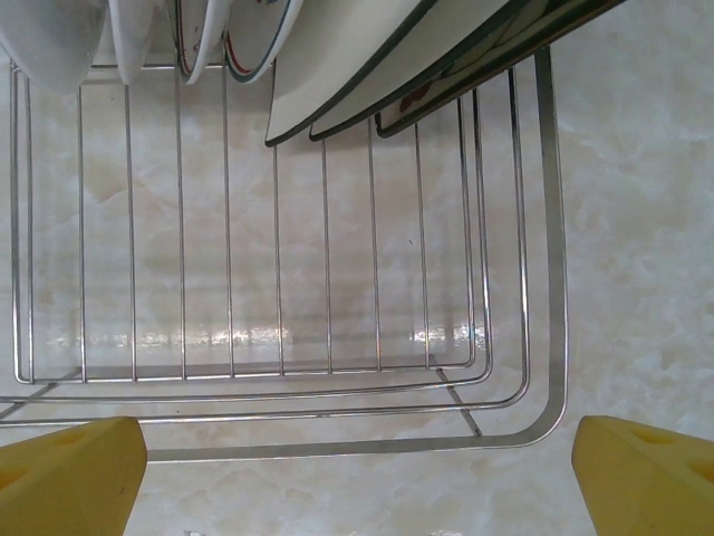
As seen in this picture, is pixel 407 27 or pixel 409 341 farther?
pixel 409 341

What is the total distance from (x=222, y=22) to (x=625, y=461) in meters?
0.21

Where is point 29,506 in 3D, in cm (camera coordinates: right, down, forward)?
(-4.7, 3.4, 6.3)

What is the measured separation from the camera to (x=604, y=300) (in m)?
0.30

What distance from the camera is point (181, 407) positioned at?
28.9cm

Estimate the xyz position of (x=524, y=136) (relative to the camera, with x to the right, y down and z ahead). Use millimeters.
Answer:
(116, -94, 303)

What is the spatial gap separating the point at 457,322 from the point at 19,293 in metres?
0.29

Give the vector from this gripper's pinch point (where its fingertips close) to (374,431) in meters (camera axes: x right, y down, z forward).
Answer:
(0.011, 0.070, 0.199)

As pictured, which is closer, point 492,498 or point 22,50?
point 22,50

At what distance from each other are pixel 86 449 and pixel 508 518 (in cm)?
29.5

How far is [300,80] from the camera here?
23.8cm

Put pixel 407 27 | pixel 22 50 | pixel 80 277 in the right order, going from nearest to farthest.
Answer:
pixel 407 27 < pixel 22 50 < pixel 80 277

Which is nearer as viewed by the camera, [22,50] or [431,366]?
[22,50]

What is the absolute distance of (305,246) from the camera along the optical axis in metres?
0.30

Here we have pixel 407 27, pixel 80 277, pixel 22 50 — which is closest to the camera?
pixel 407 27

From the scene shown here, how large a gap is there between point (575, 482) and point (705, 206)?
8.37 inches

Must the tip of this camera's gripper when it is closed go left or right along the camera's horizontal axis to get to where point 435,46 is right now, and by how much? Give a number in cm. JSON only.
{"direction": "right", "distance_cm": 3.0}

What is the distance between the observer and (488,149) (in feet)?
0.99

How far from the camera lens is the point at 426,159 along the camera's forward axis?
0.30m

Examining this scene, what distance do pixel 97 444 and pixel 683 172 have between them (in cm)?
37.1

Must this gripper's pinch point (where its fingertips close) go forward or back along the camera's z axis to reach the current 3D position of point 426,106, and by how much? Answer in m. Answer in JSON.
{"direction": "forward", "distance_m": 0.128}

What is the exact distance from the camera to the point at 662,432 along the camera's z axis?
81mm

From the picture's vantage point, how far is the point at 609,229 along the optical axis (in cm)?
30.2

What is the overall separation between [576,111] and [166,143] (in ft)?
0.93

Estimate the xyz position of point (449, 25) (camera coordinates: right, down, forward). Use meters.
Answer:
(0.033, -0.090, 0.158)

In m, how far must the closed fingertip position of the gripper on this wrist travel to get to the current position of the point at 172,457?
0.12

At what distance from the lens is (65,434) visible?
8.1 centimetres
